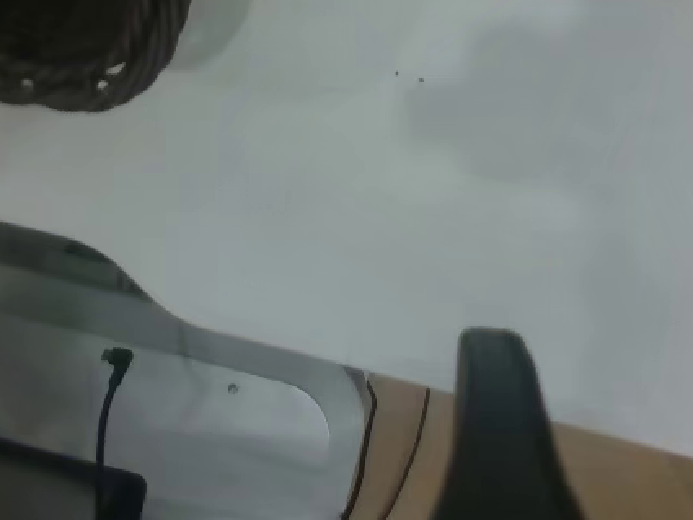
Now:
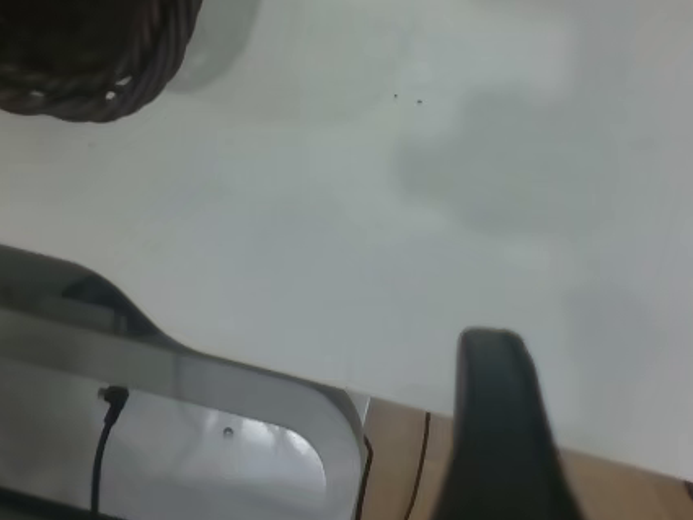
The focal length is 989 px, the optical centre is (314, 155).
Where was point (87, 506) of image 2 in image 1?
[93, 462]
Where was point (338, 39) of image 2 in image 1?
[337, 15]
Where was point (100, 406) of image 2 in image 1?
[104, 368]
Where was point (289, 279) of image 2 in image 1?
[288, 257]
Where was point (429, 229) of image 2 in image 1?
[430, 207]
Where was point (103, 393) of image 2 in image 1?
[107, 356]
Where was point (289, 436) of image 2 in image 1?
[293, 391]
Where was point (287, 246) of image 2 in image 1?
[286, 224]
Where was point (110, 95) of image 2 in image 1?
[101, 84]
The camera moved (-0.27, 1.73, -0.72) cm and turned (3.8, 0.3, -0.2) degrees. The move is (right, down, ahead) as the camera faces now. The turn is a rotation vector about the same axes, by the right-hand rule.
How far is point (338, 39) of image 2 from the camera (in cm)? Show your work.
Match in image 1: (337, 15)
Lens distortion: small
With the camera's turn undone = (337, 15) rotated by (-3.8, -0.3, 0.2) degrees = (332, 81)
Shift in y = 81 − 39 = 42 px
Pixels from centre = 81 − 155 = -74 px
Depth = (focal length × move down − pixels from centre × move ahead) / shift = (989 × 1.73 − (-74) × (-0.72)) / 42 = (1710.97 − 53.28) / 42 = 1657.69 / 42 = 39.5 cm
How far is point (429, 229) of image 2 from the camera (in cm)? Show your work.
Match in image 1: (430, 207)
Lens distortion: small
With the camera's turn undone = (430, 207) rotated by (-3.8, -0.3, 0.2) degrees = (425, 273)
Shift in y = 273 − 229 = 44 px
Pixels from centre = 273 − 155 = 118 px
Depth = (focal length × move down − pixels from centre × move ahead) / shift = (989 × 1.73 − 118 × (-0.72)) / 44 = (1710.97 − (-84.96)) / 44 = 1795.93 / 44 = 40.8 cm
